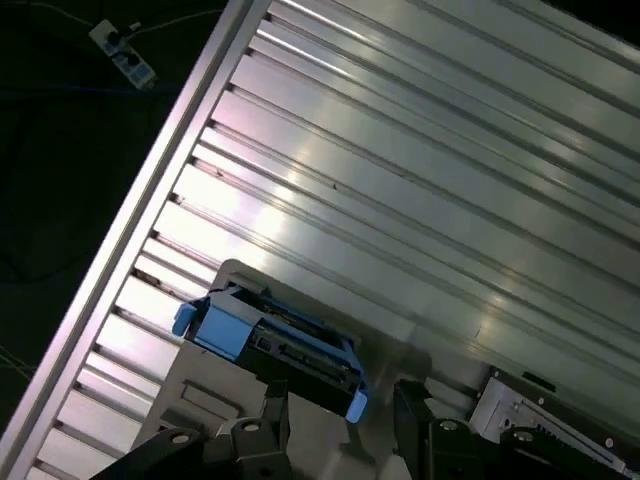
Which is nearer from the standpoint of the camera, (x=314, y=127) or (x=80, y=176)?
(x=314, y=127)

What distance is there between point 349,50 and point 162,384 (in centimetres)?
36.7

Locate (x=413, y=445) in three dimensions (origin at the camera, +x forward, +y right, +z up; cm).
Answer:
(12.0, 2.9, -6.1)

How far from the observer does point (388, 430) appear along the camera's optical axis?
36.9 cm

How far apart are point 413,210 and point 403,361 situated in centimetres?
14.3

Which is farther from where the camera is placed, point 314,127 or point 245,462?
point 314,127

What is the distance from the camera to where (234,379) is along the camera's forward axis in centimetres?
36.3

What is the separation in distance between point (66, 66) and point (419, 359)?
133.8 cm

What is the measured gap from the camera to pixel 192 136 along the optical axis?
1.247 ft

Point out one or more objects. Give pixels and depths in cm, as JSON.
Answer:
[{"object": "disk", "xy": [286, 339], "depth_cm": 23.3}]

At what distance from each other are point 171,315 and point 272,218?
13.2cm

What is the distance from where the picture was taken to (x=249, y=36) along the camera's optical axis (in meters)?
0.384

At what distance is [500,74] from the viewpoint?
0.387 m

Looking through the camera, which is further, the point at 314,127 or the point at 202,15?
the point at 202,15

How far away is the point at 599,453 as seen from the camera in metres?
0.230

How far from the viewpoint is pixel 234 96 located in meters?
0.382

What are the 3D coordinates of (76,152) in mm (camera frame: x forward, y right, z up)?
(1198, -734, 280)

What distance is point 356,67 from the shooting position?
0.387 meters
